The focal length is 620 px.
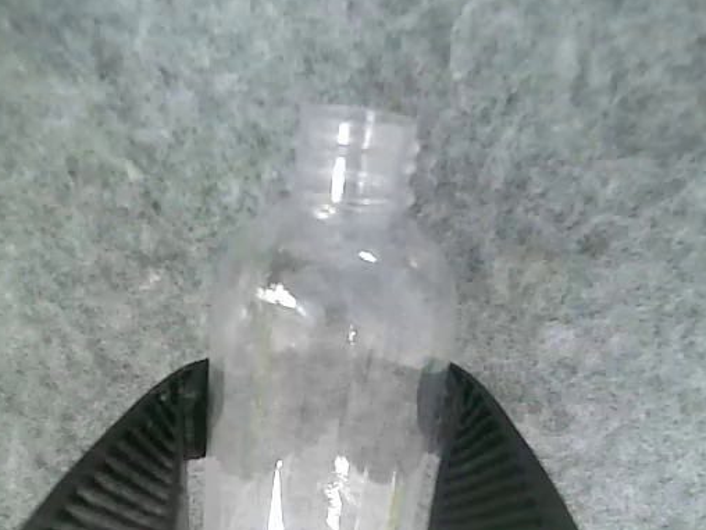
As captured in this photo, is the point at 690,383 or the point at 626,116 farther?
the point at 690,383

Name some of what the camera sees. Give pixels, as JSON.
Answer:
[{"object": "clear bottle", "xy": [331, 354]}]

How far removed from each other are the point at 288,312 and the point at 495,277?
0.140 feet

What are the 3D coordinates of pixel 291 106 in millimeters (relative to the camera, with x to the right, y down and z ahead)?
(-11, -29, 116)

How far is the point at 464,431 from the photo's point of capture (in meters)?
0.109

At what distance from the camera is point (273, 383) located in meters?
0.124

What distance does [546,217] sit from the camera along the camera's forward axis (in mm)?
124

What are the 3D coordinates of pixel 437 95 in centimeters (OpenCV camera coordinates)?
(1.5, -3.1, 11.5)

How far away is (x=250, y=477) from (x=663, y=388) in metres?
0.092

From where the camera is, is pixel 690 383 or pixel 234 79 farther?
pixel 690 383

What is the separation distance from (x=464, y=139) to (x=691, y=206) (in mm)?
46

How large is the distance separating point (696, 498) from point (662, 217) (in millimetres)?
74

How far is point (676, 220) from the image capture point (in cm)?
12.4

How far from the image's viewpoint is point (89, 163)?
0.391 feet

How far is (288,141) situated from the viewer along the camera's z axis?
118 mm

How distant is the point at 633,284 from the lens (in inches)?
5.10

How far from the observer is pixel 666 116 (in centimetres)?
11.6

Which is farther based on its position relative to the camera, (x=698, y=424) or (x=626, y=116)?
(x=698, y=424)
